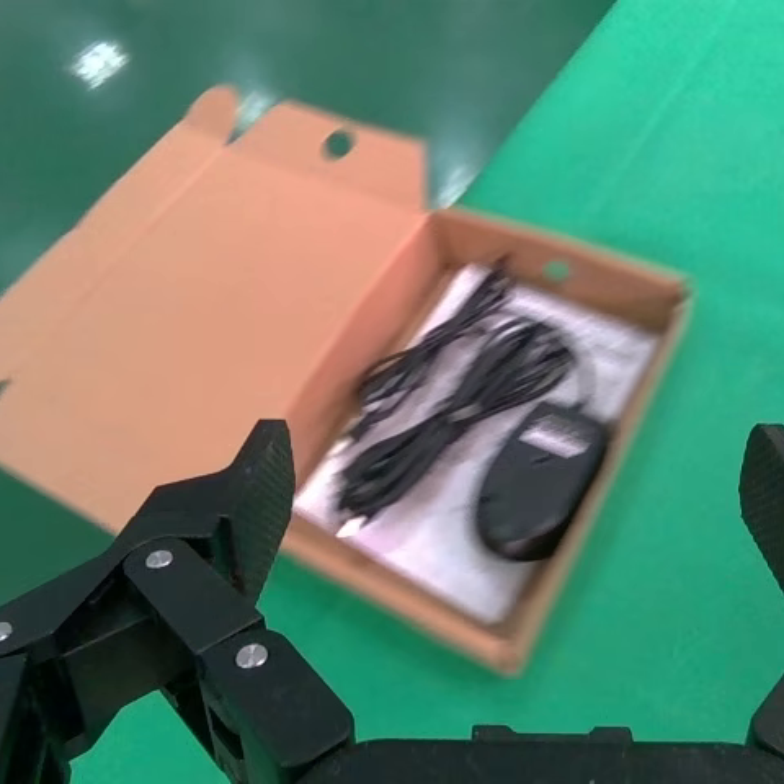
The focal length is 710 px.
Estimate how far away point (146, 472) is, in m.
0.41
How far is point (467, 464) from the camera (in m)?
0.42
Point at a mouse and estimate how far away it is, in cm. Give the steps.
Position in the image: (546, 464)
Opposite edges: (497, 554), (575, 407)
Span in pixels = √((575 − 497)² + (554 − 407)²) = 166 px
Physical span ≈ 9.5 cm
Distance = focal length × physical span ÷ span in pixels = 710 × 9.5 ÷ 166 = 40.6 cm
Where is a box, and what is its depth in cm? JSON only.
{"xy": [249, 270], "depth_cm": 47.5}
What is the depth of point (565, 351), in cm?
43.8
